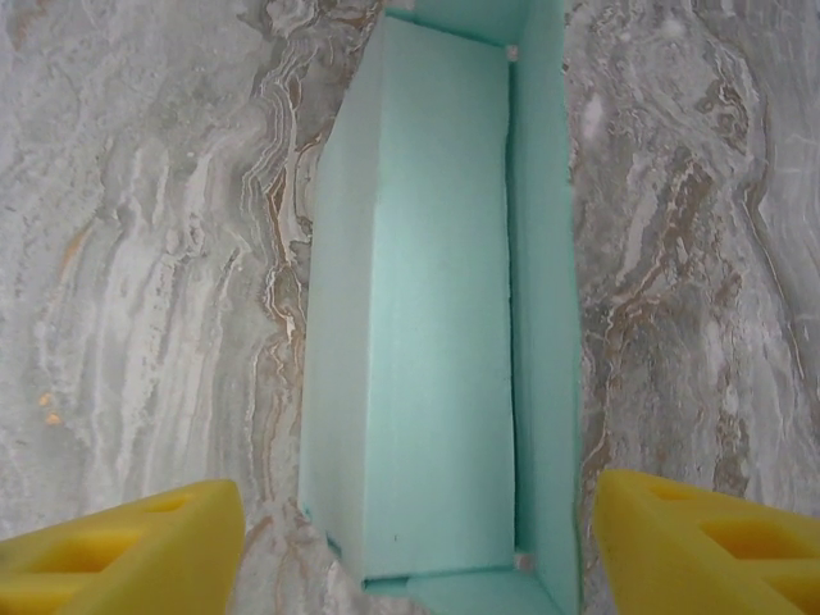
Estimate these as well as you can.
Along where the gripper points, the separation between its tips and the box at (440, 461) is 2 centimeters.
